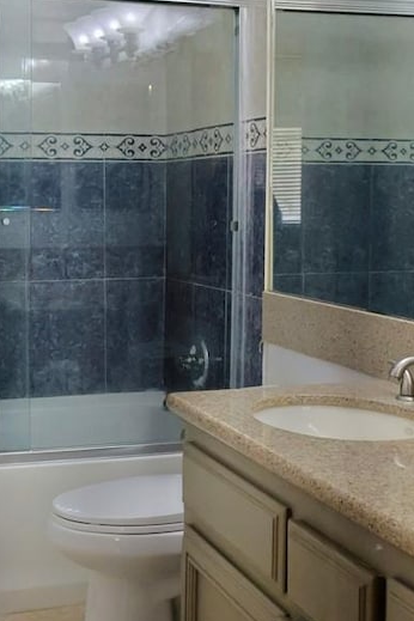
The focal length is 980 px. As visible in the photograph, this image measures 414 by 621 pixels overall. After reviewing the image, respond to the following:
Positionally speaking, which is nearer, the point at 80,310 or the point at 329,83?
the point at 329,83

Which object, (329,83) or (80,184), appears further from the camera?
(80,184)

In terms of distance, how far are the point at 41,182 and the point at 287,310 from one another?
99cm

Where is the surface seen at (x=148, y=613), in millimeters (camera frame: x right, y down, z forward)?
(-151, 784, 2566)

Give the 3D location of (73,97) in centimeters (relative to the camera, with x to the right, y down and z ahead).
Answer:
(-46, -73, 335)

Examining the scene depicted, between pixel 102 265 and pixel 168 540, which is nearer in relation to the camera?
pixel 168 540

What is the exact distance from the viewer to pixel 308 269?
9.36 feet

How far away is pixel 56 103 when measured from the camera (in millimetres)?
3318

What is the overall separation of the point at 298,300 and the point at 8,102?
118 cm

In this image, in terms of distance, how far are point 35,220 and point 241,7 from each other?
990mm

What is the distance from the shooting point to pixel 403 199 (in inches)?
92.7

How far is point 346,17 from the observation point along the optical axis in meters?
2.58

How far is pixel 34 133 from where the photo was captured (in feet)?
10.8

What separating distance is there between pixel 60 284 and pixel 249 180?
75cm

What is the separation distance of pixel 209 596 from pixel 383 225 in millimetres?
990

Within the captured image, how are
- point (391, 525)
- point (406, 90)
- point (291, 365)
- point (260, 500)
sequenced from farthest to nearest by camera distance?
point (291, 365), point (406, 90), point (260, 500), point (391, 525)

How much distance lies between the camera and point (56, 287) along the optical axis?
3.39 metres

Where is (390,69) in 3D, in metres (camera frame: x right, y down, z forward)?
(0.44, -0.58, 2.39)

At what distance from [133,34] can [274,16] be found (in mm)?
555

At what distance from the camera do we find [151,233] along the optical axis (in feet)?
11.5

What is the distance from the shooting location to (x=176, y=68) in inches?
136

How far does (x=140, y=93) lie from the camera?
137 inches

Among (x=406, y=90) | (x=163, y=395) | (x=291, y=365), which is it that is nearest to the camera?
(x=406, y=90)
